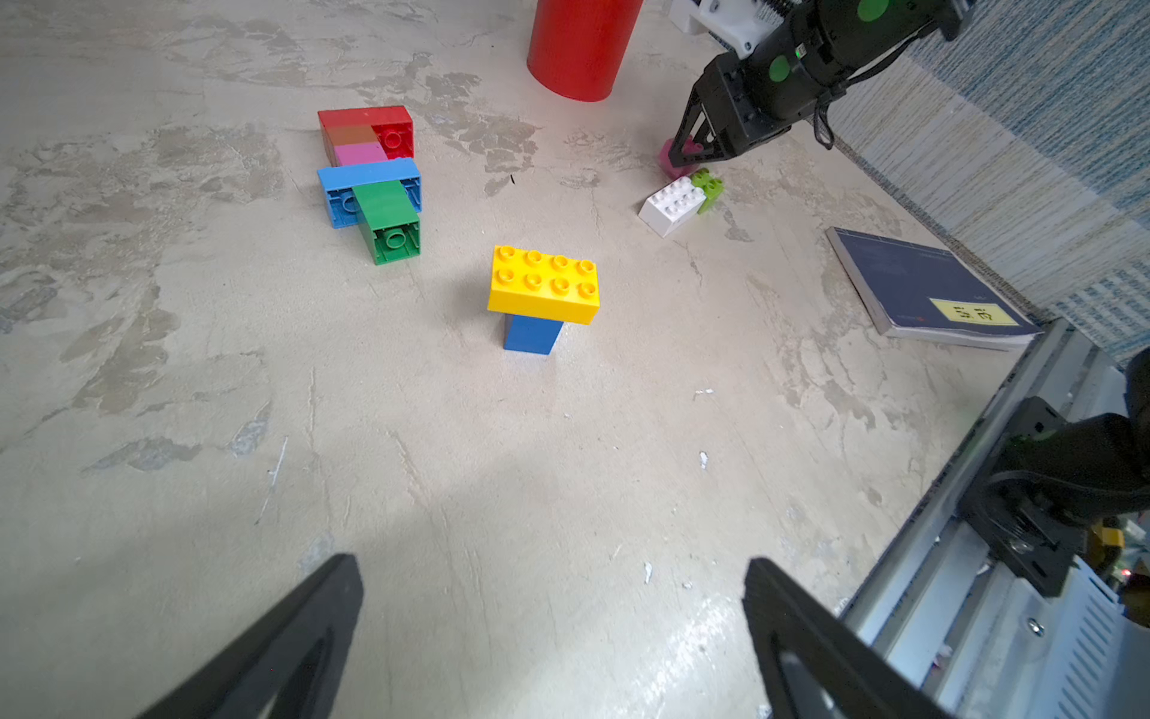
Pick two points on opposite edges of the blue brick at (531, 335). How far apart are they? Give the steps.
True size ~ 3.3 cm
Edge pixels: (505, 331), (556, 339)
Apparent size = sqrt((556 - 505)**2 + (339 - 331)**2) = 52 px
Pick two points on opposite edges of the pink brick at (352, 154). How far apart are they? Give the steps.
True size ~ 3.1 cm
Edge pixels: (336, 156), (384, 151)
Apparent size = sqrt((384 - 336)**2 + (156 - 151)**2) = 48 px
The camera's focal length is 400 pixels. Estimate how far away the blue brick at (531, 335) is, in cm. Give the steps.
Depth = focal length * true size / apparent size = 400 * 3.3 / 52 = 25.4 cm
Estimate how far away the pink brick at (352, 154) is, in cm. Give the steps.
Depth = focal length * true size / apparent size = 400 * 3.1 / 48 = 25.8 cm
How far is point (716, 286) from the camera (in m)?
0.35
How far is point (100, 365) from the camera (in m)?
0.20
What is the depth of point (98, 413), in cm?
19.2
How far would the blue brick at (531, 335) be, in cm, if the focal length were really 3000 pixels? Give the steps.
Depth = focal length * true size / apparent size = 3000 * 3.3 / 52 = 190.4 cm
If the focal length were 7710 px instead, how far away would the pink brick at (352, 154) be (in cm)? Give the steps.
Depth = focal length * true size / apparent size = 7710 * 3.1 / 48 = 497.9 cm
